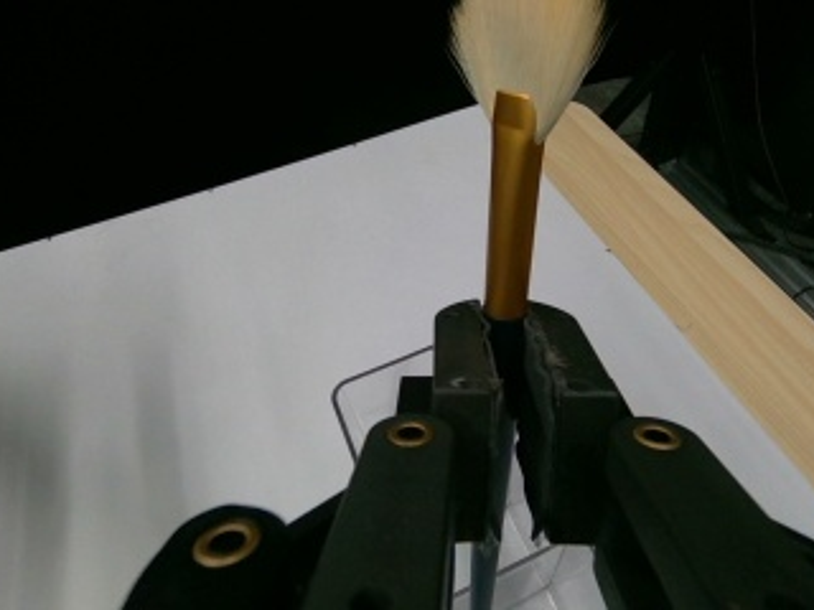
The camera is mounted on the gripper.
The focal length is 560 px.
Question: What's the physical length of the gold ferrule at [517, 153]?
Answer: 3.7 cm

